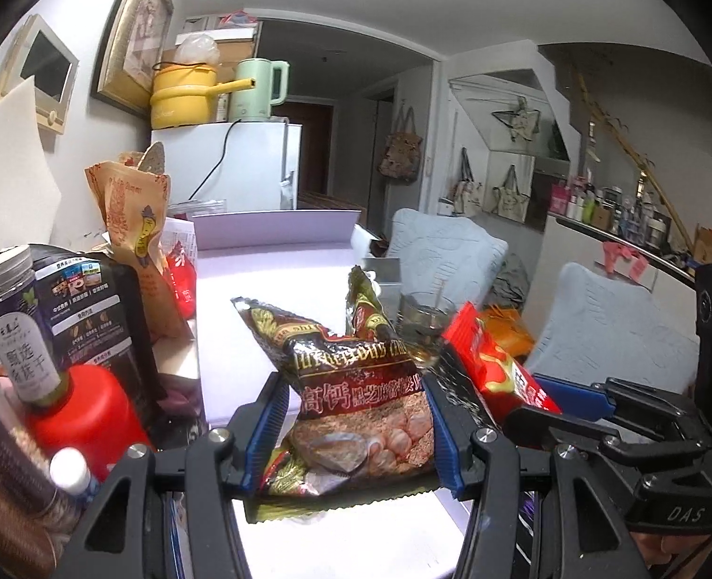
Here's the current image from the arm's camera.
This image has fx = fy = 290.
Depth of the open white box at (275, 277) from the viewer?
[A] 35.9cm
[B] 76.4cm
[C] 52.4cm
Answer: [A] 35.9cm
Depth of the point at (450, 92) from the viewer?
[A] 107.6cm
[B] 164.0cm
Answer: [B] 164.0cm
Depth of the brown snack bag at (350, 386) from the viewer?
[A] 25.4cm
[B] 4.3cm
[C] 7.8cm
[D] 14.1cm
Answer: [C] 7.8cm
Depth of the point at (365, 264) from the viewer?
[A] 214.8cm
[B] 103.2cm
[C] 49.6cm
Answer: [C] 49.6cm
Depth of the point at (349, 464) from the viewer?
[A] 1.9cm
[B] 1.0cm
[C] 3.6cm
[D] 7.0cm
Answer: [D] 7.0cm
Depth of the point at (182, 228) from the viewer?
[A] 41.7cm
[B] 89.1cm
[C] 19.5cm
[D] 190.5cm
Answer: [A] 41.7cm
